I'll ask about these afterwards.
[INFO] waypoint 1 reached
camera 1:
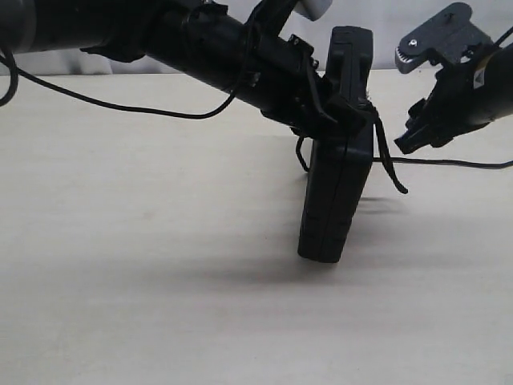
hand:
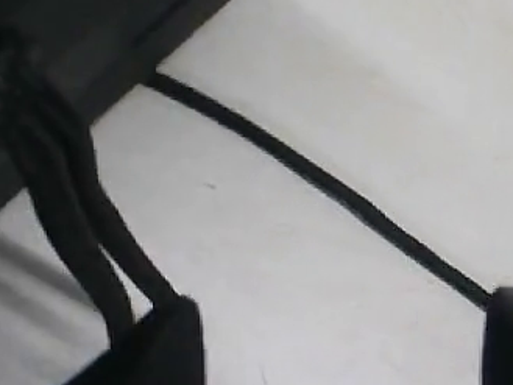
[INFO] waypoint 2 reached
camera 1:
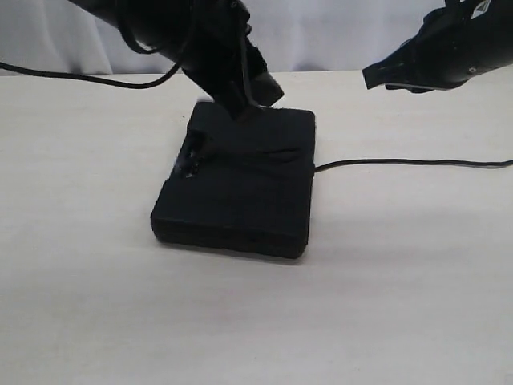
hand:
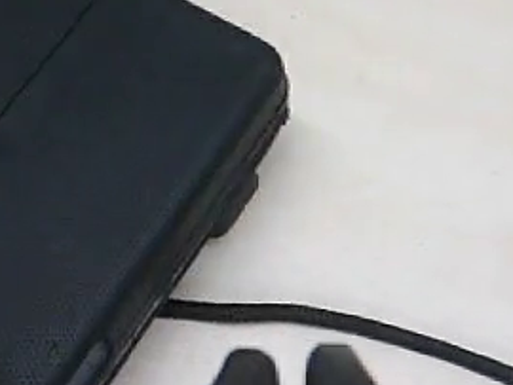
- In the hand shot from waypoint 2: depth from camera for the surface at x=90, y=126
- 12.4 inches.
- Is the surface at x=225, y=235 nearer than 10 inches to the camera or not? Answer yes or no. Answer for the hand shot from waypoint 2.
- No.
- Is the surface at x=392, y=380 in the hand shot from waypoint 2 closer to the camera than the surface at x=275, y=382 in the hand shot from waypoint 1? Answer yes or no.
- No.
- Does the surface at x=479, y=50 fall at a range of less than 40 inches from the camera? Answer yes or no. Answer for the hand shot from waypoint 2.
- Yes.
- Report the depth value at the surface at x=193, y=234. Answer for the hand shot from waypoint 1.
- 11.9 inches.
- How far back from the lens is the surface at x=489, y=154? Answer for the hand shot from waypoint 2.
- 15.3 inches.
